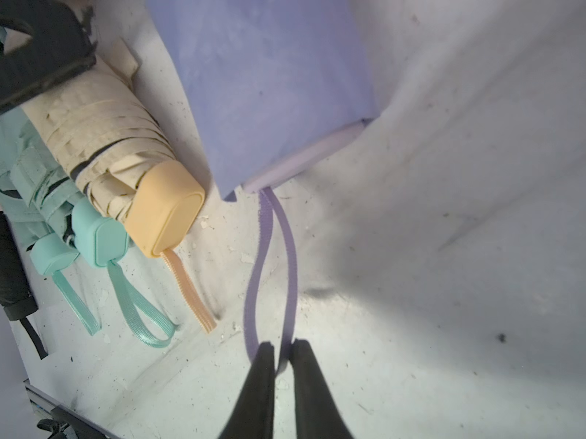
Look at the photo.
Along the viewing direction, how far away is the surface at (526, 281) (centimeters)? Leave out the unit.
8.5
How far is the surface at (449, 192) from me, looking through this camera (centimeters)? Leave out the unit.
8.9
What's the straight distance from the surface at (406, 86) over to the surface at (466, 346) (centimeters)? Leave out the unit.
9.3
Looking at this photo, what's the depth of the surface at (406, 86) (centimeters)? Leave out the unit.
8.8
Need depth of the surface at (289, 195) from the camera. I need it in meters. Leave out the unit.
0.120
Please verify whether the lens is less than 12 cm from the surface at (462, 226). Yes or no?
yes
